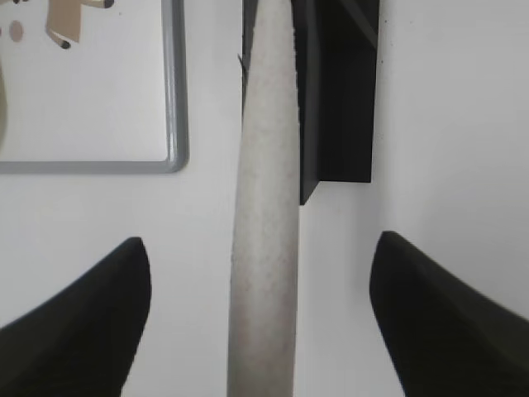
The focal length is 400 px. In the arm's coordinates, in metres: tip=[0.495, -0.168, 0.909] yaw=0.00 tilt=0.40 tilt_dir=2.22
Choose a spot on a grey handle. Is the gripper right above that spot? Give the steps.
Grey handle: at (266, 206)
Spot straight below the gripper: (262, 268)
Offset right in the image ≈ 0.003 m
Offset up in the image ≈ 0.021 m
Image right, in the arm's axes = (cos(yaw), sin(yaw)) = (cos(0.00), sin(0.00)) = (1.000, 0.000)
Image up, in the arm's axes = (-sin(yaw), cos(yaw)) = (0.000, 1.000)
Move = offset right * image right + offset up * image up = 0.003 * (1.000, 0.000) + 0.021 * (0.000, 1.000) = (0.003, 0.021) m
Goal = tip + move = (0.495, -0.168) + (0.003, 0.021) = (0.498, -0.147) m
Distance to move = sqrt(0.003^2 + 0.021^2) = 0.021 m
Lined up (within 0.02 m)? 0.021 >= 0.02, so no
